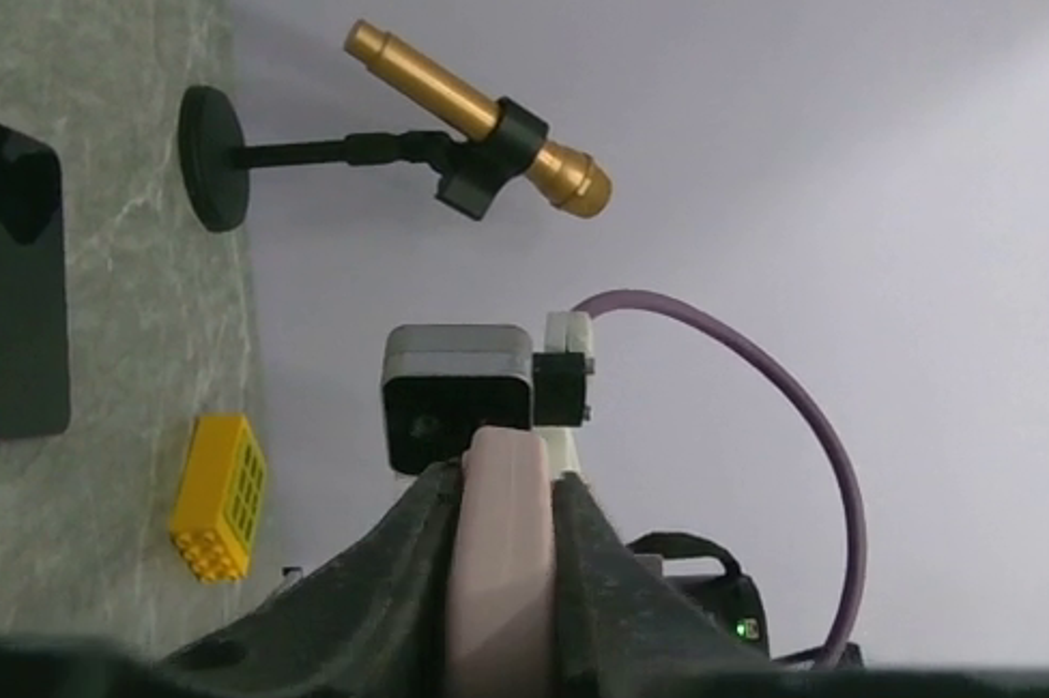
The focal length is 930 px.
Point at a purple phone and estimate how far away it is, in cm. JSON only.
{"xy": [7, 166], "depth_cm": 42.7}
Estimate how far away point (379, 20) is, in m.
0.817
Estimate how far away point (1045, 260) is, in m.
0.864
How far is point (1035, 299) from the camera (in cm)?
86.9
